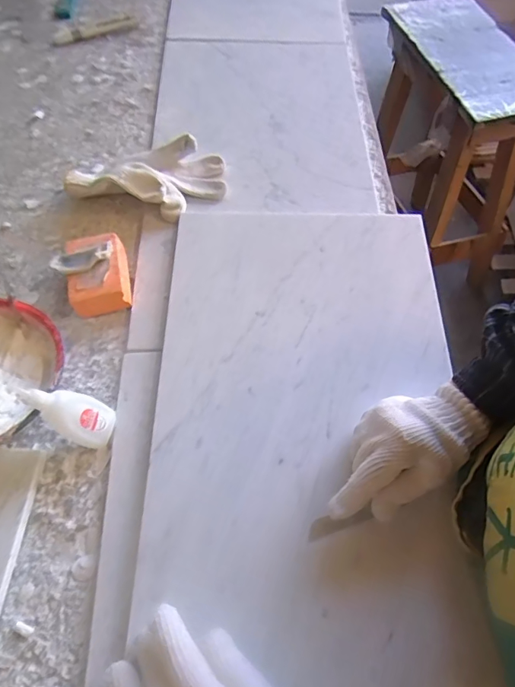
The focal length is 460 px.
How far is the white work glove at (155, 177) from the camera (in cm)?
57.9
